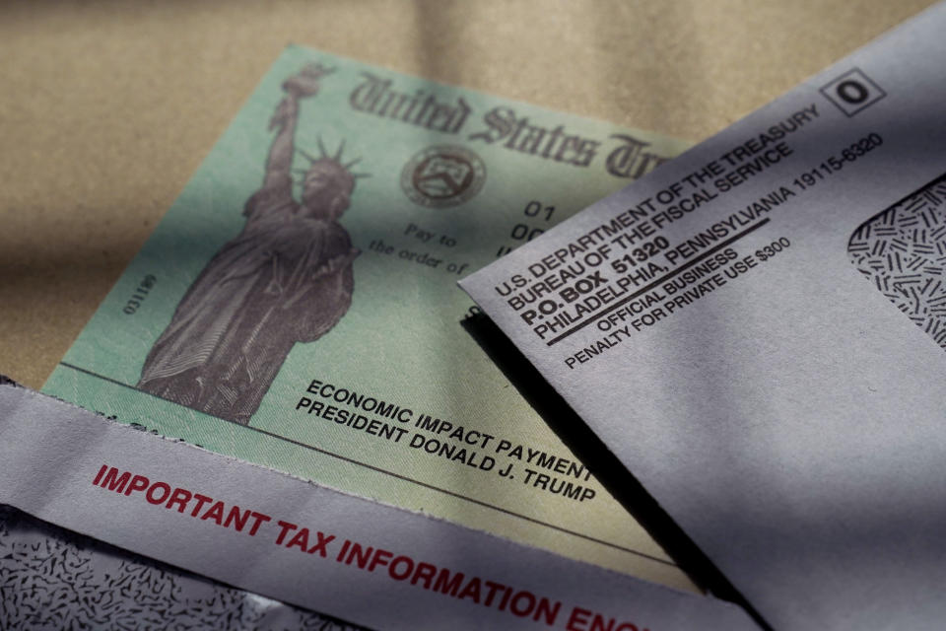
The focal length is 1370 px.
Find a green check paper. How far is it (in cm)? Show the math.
Pixel: (365, 303)
Edges: (168, 214), (690, 584)
Span in the image = √((690 − 168)² + (584 − 214)²) = 640 px
Actual span ≈ 10.4 cm
Depth = focal length × actual span ÷ span in the image = 1370 × 10.4 ÷ 640 = 22.3 cm
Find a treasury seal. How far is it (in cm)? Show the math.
Pixel: (442, 176)
Edges: (401, 183), (485, 170)
Span in the image = √((485 − 401)² + (183 − 170)²) = 85 px
Actual span ≈ 1.5 cm
Depth = focal length × actual span ÷ span in the image = 1370 × 1.5 ÷ 85 = 24.2 cm
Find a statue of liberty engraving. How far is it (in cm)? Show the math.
Pixel: (262, 280)
Edges: (200, 410), (330, 70)
Span in the image = √((330 − 200)² + (410 − 70)²) = 364 px
Actual span ≈ 5.9 cm
Depth = focal length × actual span ÷ span in the image = 1370 × 5.9 ÷ 364 = 22.2 cm
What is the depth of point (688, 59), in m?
0.252
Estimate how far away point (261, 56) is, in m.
0.257
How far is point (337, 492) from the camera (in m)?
0.199
